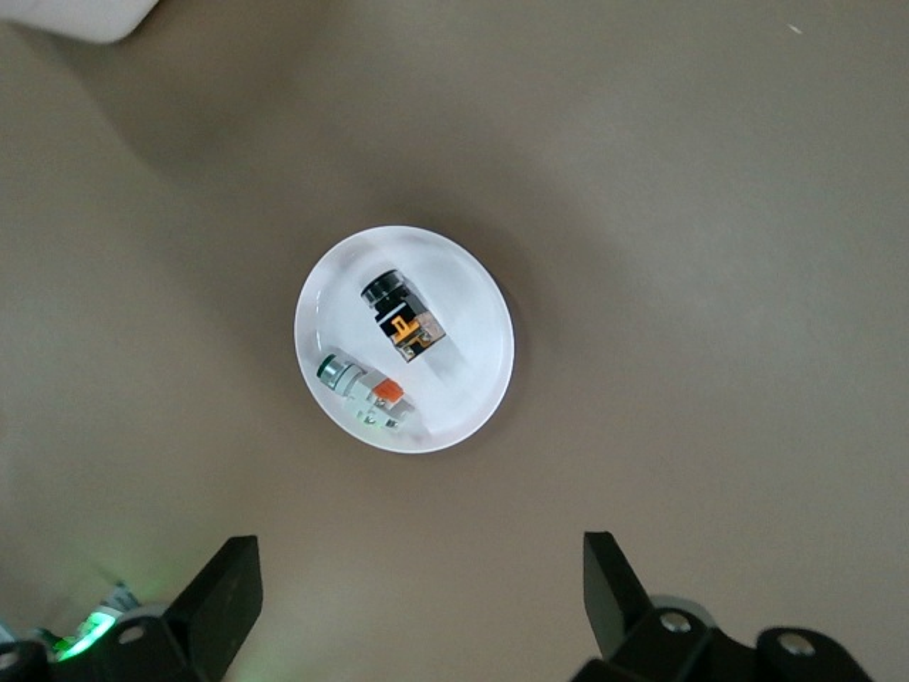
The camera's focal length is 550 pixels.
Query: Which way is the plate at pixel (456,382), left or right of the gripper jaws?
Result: Right
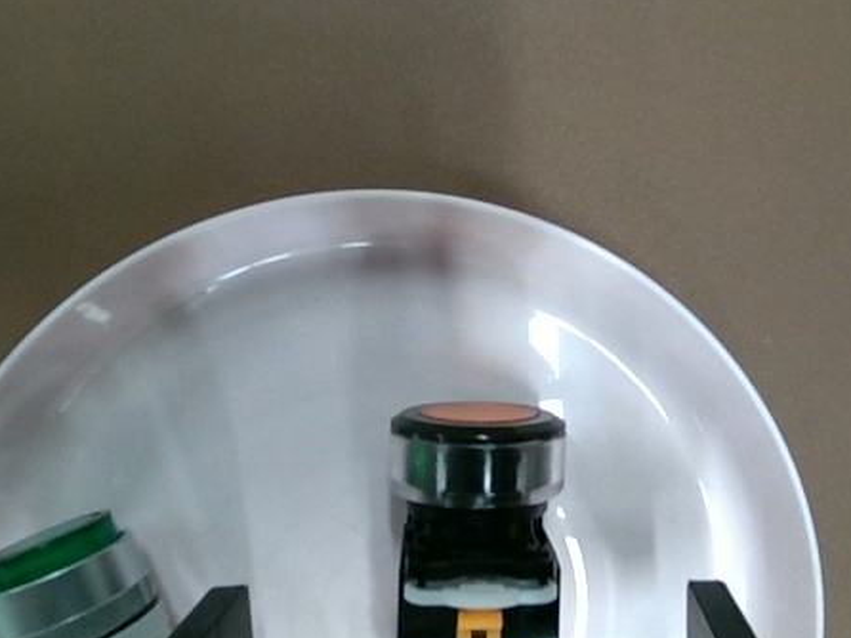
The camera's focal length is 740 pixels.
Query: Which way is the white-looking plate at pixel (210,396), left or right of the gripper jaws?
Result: Left
